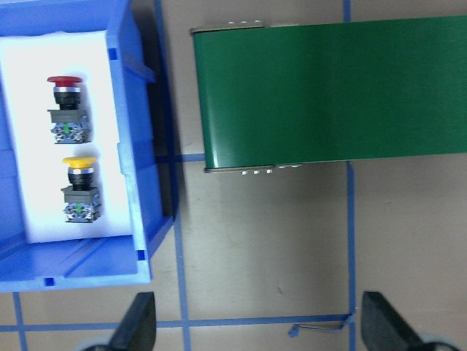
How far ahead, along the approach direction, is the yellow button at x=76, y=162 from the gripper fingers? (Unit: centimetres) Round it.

Estimated 24 centimetres.

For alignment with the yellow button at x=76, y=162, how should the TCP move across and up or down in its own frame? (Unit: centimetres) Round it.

You'd move 20 centimetres left and 5 centimetres up.

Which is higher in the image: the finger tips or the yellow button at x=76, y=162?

In the image, the yellow button at x=76, y=162 appears higher than the finger tips.

